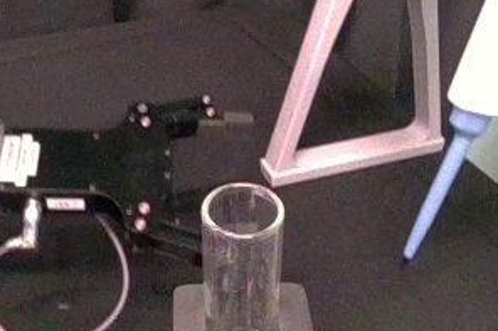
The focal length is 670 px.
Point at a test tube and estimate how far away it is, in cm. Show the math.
Location: (241, 212)
Edge pixels: (206, 311), (278, 311)
Span in pixels = 278 - 206 = 72 px
Actual span ≈ 1.5 cm
Depth = focal length · actual span / span in pixels = 670 · 1.5 / 72 = 14.0 cm
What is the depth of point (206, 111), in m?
0.41
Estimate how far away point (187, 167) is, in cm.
56.7
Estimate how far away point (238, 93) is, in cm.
67.7
